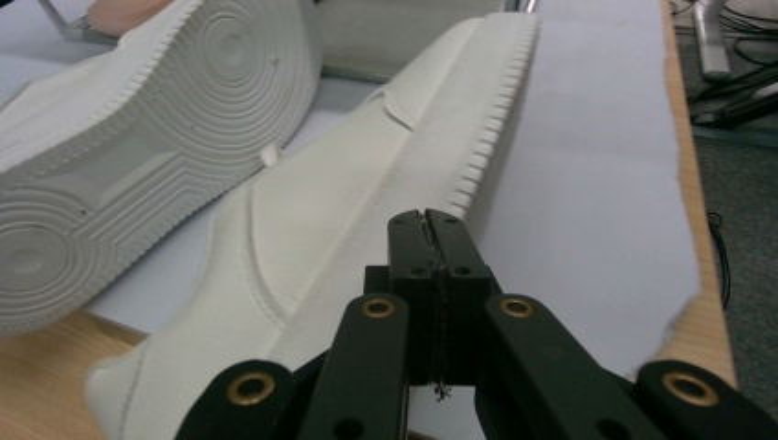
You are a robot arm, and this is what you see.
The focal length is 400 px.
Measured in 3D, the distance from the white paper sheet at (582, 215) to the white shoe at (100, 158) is 26.5 cm.
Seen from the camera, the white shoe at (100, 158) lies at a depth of 20.0 cm.
